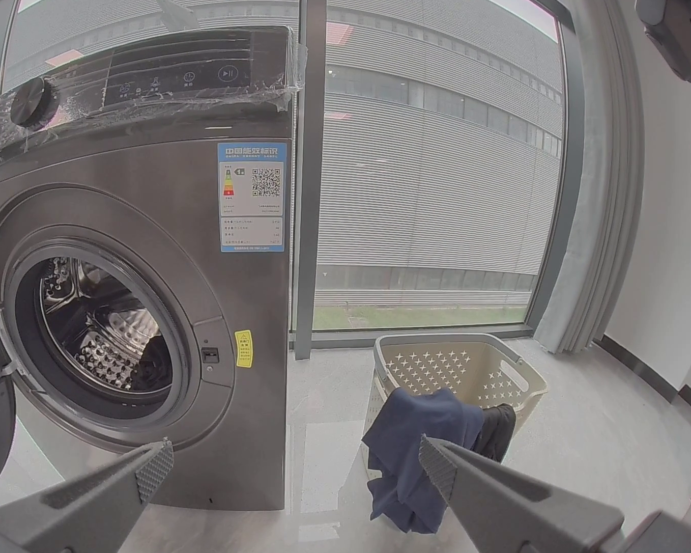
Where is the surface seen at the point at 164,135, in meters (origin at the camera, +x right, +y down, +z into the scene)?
(-0.164, -0.142, 0.200)

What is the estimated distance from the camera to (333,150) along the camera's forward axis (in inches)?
37.78

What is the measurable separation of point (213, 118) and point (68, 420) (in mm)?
551

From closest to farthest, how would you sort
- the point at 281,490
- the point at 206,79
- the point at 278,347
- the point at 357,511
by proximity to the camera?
the point at 206,79 → the point at 278,347 → the point at 281,490 → the point at 357,511

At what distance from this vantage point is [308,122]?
0.793 metres

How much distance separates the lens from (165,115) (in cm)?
19.2

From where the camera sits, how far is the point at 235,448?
0.344 metres

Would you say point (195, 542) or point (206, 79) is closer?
point (206, 79)

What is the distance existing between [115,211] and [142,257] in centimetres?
5.9

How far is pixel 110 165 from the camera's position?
19.2 cm

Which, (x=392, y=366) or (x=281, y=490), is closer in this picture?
(x=281, y=490)

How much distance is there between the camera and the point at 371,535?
427mm

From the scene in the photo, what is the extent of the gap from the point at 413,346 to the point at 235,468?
1.592ft

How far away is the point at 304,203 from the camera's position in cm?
86.8

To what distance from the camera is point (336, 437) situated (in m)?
0.699

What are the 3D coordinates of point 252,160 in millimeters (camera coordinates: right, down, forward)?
(-84, -112, 232)

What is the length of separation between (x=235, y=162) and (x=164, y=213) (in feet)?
0.291

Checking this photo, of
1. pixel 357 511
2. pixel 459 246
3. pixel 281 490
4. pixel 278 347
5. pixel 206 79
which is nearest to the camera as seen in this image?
pixel 206 79

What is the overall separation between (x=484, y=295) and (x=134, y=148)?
157.3 centimetres

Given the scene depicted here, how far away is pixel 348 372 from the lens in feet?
3.315

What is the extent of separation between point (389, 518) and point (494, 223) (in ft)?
4.270

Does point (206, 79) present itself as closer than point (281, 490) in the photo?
Yes

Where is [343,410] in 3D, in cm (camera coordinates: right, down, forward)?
(0.6, 44.0, 81.0)
